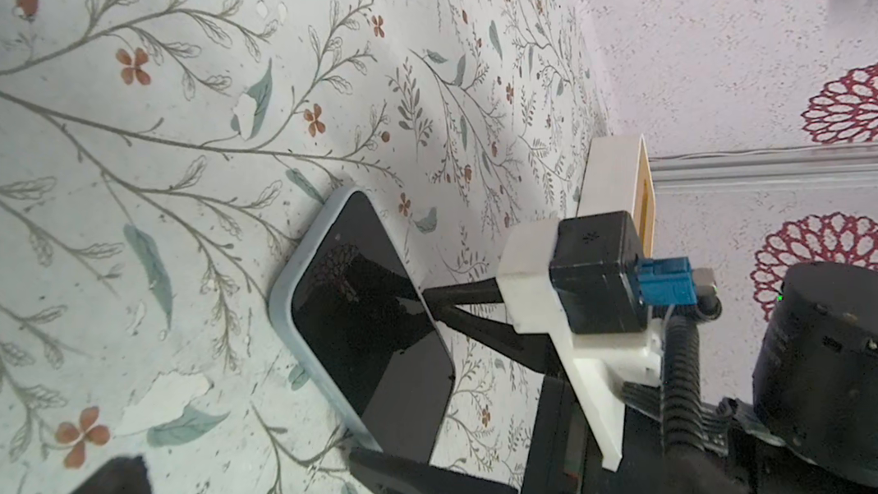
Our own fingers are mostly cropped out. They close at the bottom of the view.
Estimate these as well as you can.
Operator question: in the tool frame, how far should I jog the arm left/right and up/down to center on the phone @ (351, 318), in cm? 2.2 left / 7.9 down
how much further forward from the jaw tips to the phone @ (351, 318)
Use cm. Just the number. 13.4
